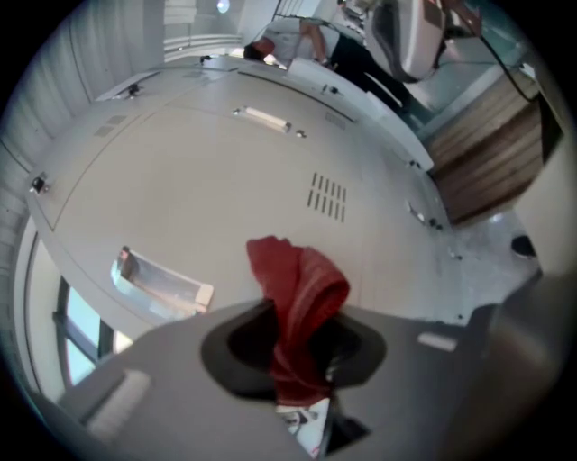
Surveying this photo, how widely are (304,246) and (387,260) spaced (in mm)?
155

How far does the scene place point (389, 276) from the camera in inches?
7.28

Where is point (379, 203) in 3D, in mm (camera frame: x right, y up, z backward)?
(176, 54, -238)

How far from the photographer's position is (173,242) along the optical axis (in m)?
0.10

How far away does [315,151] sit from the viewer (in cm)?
21.8

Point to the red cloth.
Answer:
(297,302)

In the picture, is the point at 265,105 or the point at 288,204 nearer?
the point at 288,204

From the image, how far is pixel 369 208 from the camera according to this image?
218 millimetres

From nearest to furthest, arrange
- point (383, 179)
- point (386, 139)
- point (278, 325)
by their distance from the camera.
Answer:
point (278, 325)
point (383, 179)
point (386, 139)

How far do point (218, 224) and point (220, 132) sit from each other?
14.9 centimetres

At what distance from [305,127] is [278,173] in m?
0.16

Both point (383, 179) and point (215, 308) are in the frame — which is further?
point (383, 179)

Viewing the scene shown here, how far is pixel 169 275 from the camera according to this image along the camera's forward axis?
0.310 feet

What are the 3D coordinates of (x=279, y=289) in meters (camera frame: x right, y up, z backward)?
(-0.008, -0.042, -0.092)

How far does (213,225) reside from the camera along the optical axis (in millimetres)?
123

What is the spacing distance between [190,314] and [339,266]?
0.16 metres

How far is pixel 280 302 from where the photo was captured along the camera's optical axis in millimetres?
89

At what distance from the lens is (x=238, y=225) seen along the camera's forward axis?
0.13 meters
